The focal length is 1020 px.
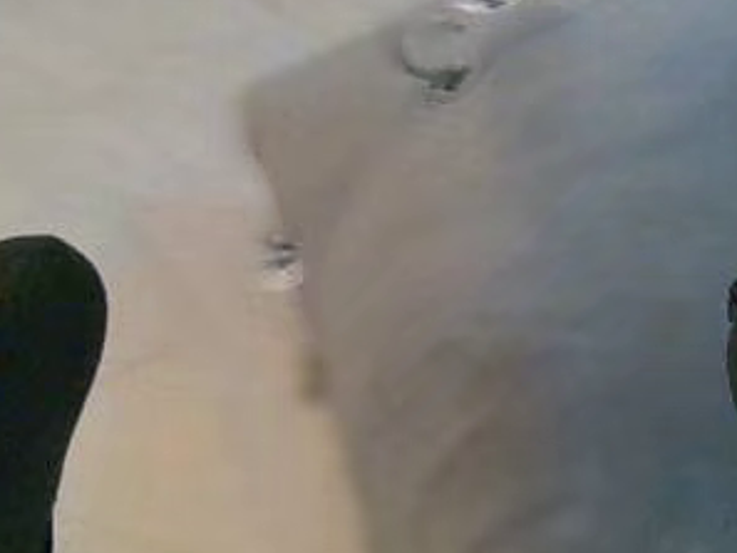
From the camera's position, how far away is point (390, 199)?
268 millimetres

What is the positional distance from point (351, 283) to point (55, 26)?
0.42 meters

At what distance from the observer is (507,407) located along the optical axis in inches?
8.24

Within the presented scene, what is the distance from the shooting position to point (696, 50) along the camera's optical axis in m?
0.24

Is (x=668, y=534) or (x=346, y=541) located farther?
(x=346, y=541)

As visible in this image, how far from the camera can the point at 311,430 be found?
0.36m

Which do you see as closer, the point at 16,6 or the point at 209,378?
the point at 209,378

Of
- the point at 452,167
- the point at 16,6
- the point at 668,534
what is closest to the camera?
the point at 668,534

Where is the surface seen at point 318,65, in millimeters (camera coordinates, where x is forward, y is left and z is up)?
(346, 17, 73)

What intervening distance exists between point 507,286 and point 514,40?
8.7 centimetres

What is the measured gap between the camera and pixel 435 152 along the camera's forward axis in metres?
0.26

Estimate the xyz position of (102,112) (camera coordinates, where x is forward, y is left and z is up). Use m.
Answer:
(0.528, 0.142, 0.087)

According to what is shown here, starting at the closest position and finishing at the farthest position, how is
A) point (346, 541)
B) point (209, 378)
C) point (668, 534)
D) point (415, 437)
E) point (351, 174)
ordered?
point (668, 534) < point (415, 437) < point (351, 174) < point (346, 541) < point (209, 378)

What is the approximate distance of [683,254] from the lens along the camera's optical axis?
8.21 inches

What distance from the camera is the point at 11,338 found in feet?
0.26

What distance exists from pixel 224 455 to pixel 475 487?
0.543ft

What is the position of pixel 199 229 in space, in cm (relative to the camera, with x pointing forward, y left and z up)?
(44.7, 7.5, 2.1)

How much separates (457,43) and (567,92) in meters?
0.06

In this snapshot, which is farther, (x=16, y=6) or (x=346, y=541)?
(x=16, y=6)

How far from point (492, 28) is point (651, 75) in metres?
0.06

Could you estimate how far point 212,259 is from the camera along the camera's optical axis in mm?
432

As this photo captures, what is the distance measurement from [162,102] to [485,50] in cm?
29.2

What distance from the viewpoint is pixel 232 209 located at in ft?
1.50
